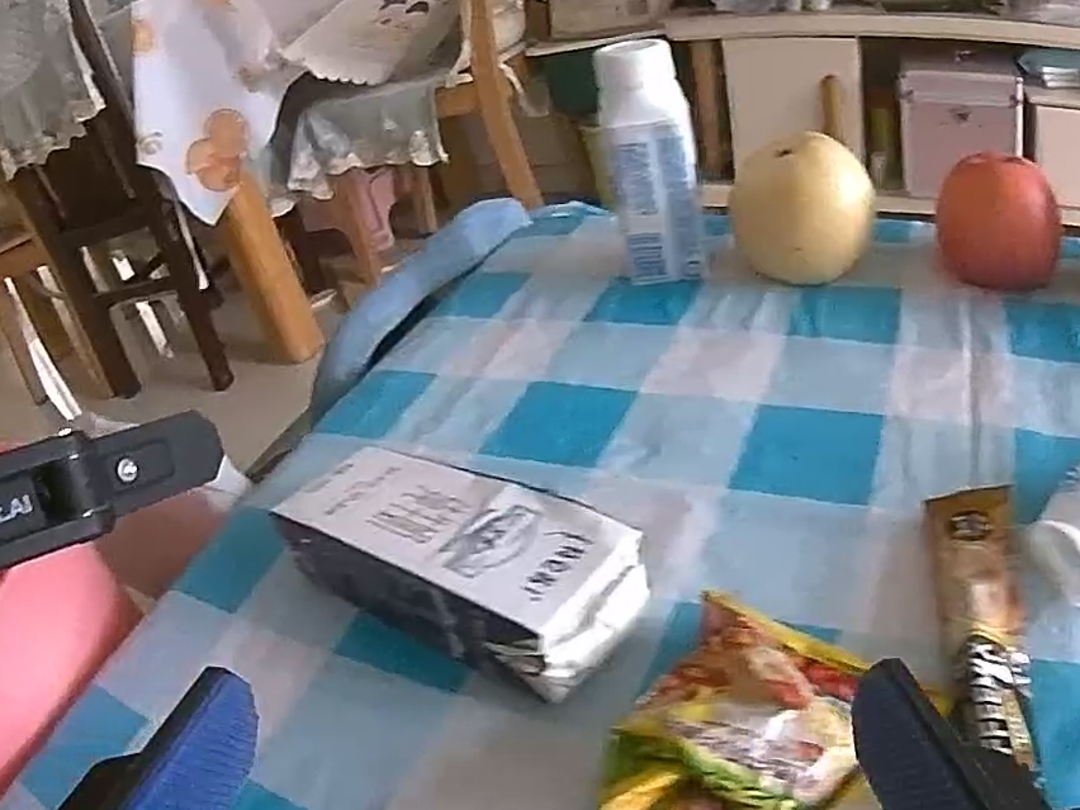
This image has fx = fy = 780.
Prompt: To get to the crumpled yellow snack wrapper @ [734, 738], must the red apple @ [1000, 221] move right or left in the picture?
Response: Left.

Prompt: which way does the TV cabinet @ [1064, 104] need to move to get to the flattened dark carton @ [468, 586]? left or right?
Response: Left.

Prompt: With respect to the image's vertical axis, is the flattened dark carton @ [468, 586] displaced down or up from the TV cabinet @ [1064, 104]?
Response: Down.

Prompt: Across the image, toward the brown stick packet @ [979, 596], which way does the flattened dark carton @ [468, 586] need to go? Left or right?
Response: Right.

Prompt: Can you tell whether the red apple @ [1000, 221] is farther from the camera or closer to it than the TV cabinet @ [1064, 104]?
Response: Closer.

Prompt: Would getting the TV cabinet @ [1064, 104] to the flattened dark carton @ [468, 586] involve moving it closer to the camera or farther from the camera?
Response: Closer.

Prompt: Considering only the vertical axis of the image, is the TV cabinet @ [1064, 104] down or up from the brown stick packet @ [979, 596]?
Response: Up.

